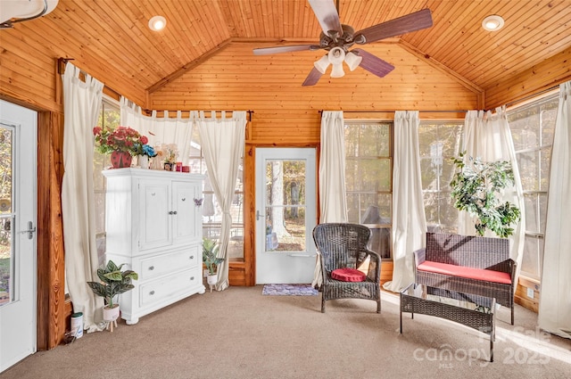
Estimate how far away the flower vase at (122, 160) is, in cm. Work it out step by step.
Endpoints: (110, 159), (132, 159)
Actual size ≈ 21.7 cm
Size in pixels = 132 - 110 = 22 px
Focal length ≈ 290 px
Depth = focal length * actual size / size in pixels = 290 * 21.7 / 22 = 286.0 cm
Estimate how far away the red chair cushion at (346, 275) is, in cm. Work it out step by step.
Endpoints: (330, 274), (365, 274)
Actual size ≈ 37.8 cm
Size in pixels = 365 - 330 = 35 px
Depth = focal length * actual size / size in pixels = 290 * 37.8 / 35 = 313.2 cm
